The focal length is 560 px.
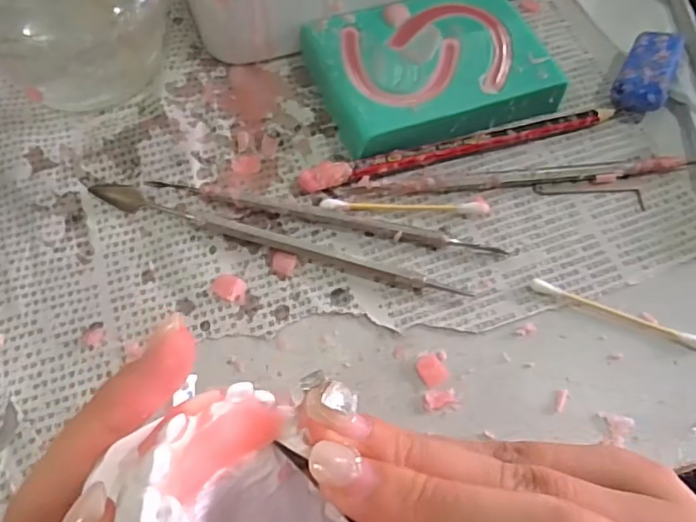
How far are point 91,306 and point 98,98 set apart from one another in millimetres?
109

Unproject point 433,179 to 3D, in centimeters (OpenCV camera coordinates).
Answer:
(3.8, -3.6, 24.7)

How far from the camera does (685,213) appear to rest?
0.253 meters

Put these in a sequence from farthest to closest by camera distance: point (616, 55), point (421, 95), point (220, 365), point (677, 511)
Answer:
point (616, 55), point (421, 95), point (220, 365), point (677, 511)

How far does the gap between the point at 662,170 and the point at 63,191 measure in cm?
27.1

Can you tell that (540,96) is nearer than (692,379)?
No

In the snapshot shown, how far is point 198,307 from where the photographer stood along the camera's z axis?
0.732 ft

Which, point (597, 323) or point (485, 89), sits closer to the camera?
point (597, 323)

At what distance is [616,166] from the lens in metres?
0.258

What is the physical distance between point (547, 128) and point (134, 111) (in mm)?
197

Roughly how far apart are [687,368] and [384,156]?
0.497 ft

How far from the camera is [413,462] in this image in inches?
5.24

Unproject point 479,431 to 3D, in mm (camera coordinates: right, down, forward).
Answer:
(49, 63, 207)

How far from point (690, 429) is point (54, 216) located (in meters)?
0.269

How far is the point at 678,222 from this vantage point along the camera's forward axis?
0.824 ft

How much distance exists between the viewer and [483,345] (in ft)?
0.729

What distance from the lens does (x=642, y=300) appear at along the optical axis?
234 millimetres

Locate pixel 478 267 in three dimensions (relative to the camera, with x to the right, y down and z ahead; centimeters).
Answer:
(5.6, 0.3, 23.8)

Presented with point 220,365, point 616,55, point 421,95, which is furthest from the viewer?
point 616,55

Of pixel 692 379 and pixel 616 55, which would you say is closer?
pixel 692 379

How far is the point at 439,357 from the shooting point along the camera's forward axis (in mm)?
218

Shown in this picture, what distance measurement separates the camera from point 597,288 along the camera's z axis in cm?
23.6

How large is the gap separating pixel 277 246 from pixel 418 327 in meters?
0.068
